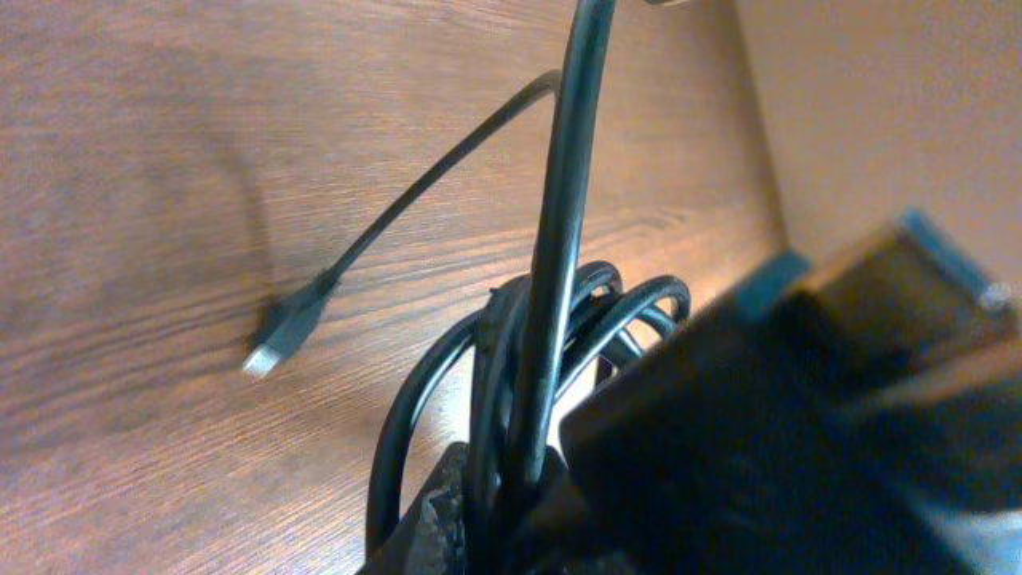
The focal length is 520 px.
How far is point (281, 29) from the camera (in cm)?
24.8
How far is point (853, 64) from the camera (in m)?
0.723
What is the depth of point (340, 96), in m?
0.266
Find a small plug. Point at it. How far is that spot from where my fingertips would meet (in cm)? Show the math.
Where the fingertips would meet: pixel (507, 472), depth ≈ 9.5 cm
Small plug: pixel (281, 334), depth ≈ 22.8 cm
Forward = object depth - fingertip depth = 22.8 - 9.5 = 13.3 cm
Right of the fingertips ≈ -10.1 cm
Down from the fingertips ≈ -1.3 cm
Straight-line distance = sqrt(forward^2 + right^2 + down^2) = sqrt(13.3^2 + (-10.1)^2 + (-1.3)^2) = 16.8 cm
